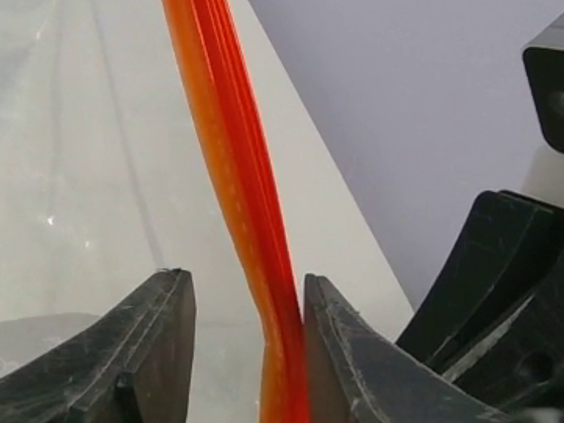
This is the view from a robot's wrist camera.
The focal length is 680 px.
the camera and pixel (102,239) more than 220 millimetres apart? Yes.
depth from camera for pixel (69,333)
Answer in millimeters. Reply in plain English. The camera is 416 millimetres from pixel (69,333).
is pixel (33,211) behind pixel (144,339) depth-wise Yes.
